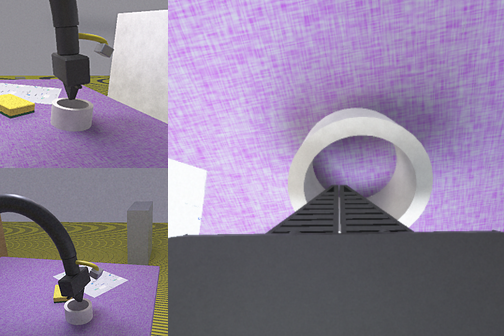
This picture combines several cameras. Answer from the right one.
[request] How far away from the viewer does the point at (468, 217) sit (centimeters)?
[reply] Estimated at 19.7 centimeters.
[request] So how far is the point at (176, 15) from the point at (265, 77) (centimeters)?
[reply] Best guess: 6.8 centimeters.
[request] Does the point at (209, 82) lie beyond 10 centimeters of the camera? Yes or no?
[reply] Yes.
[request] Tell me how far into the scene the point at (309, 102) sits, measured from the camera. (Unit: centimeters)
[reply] About 15.5 centimeters.
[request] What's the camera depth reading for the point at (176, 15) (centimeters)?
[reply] About 13.4 centimeters from the camera.
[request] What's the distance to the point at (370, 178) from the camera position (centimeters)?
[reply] It's roughly 18.1 centimeters from the lens.
